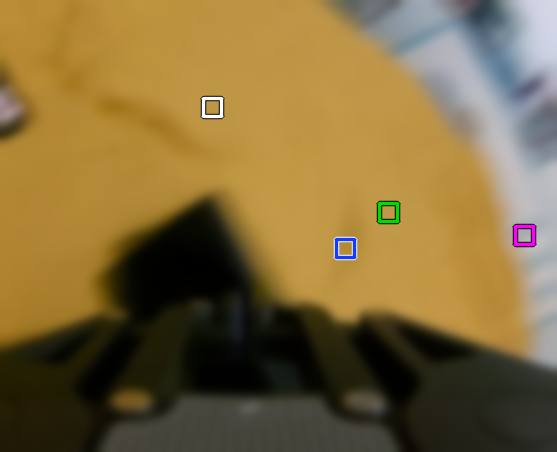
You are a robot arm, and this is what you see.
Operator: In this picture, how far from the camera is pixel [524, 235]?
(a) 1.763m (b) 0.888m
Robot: a
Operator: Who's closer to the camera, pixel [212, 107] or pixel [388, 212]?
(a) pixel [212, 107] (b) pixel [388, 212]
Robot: a
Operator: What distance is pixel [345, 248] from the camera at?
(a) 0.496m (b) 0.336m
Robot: b
